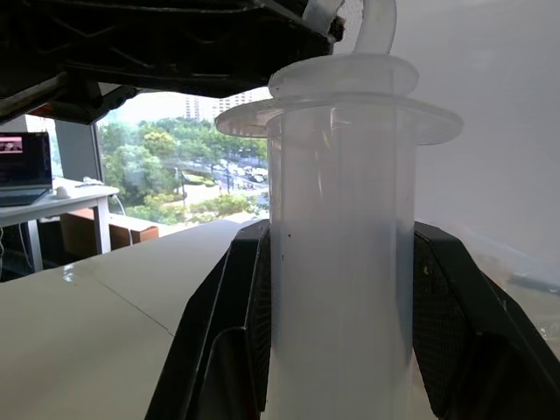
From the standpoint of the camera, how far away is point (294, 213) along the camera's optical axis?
0.265ft

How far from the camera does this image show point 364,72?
0.074 m

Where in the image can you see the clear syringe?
(341, 262)

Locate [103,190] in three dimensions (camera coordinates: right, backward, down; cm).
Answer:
(-48.7, -98.0, -5.5)

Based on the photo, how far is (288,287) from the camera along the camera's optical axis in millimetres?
83

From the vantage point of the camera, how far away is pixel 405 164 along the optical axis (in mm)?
77

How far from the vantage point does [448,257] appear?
71 millimetres

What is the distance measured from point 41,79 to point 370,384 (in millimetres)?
112

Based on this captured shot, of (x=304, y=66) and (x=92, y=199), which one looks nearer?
(x=304, y=66)

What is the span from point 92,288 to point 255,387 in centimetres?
51.4

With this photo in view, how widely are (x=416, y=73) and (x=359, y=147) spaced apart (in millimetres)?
24

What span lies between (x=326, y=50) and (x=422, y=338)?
0.069 metres

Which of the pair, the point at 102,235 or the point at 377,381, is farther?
the point at 102,235

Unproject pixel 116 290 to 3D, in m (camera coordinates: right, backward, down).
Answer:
(-0.226, -0.494, 0.117)

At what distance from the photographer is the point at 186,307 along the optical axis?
0.212ft

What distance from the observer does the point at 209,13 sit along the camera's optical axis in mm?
73

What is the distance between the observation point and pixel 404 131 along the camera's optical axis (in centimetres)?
7.7
